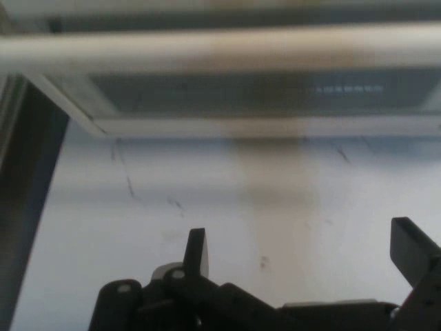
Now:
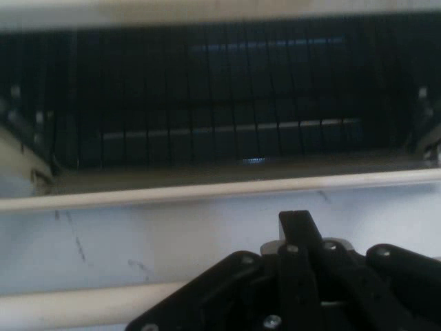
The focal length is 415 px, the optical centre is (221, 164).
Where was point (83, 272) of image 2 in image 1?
[129, 201]
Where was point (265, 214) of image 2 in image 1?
[286, 167]
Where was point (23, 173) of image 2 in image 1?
[84, 112]
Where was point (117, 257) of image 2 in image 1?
[156, 192]
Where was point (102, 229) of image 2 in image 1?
[146, 169]
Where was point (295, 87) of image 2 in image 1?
hidden
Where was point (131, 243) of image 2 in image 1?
[168, 182]
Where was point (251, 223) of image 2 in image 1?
[272, 174]
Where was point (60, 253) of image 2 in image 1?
[112, 185]
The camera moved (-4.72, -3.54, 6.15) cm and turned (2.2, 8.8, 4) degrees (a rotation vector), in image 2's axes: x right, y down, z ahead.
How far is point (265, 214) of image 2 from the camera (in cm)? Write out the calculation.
Match in image 1: (286, 167)
Lens distortion: small
Without the rotation = (286, 167) rotated by (-2.2, -8.8, -4) degrees = (222, 181)
Disparity in x = 222 - 265 = -43 px
Pixels from centre = 222 - 221 = 1 px
Depth = (focal length · move right - pixels from centre · move ahead) / disparity = (415 · (-4.72) - 1 · 6.15) / (-43) = (-1958.8 - 6.15) / (-43) = -1964.95 / (-43) = 45.7 cm
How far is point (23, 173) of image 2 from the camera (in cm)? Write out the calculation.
Match in image 1: (84, 112)
Lens distortion: small
Without the rotation = (84, 112) rotated by (-2.2, -8.8, -4) degrees = (7, 138)
Disparity in y = 138 - 173 = -35 px
Pixels from centre = 138 - 164 = -26 px
Depth = (focal length · move down - pixels from centre · move ahead) / disparity = (415 · (-3.54) - (-26) · 6.15) / (-35) = (-1469.1 - (-159.9)) / (-35) = -1309.2 / (-35) = 37.4 cm
